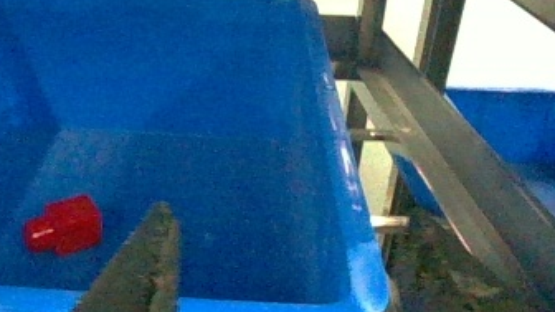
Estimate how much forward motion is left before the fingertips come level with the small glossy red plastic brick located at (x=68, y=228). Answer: 31.2 cm
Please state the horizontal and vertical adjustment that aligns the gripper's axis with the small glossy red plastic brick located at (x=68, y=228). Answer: left: 13.2 cm / down: 28.9 cm
